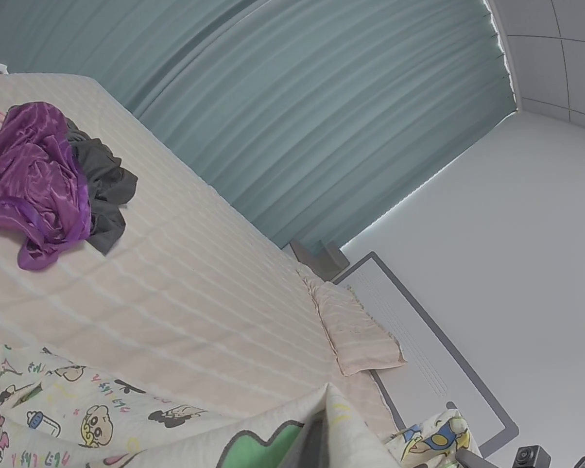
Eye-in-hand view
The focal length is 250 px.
Q1. From the camera, how far is the spot at pixel column 357, row 247, in metres? Format: JSON
A1. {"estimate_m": 1.94}

Q2. Is it more than 1.7 meters from the camera to the spot at pixel column 267, row 315? Format: JSON
A2. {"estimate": false}

Q3. I want the one farther from the camera, the spot at pixel column 247, row 102 or the spot at pixel column 514, row 295. Format: JSON
A3. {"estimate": "spot at pixel column 247, row 102"}

Q4. Estimate the distance from the camera to the spot at pixel column 316, row 300. I need it in metres. Format: JSON
A4. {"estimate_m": 1.30}

Q5. Let me know the depth of the spot at pixel column 307, row 124. I need it in metres. Format: JSON
A5. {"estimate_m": 1.60}

Q6. Depth estimate for the spot at pixel column 377, row 64, please. I need it in metres. Format: JSON
A6. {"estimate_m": 1.46}

Q7. dist the spot at pixel column 267, row 315 to the spot at pixel column 377, row 64, in metres? Format: JSON
A7. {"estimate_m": 1.66}

Q8. Based on this photo, what's the distance between the spot at pixel column 316, row 300 and the spot at pixel column 247, row 102, in metres? Format: JSON
A8. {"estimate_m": 1.22}

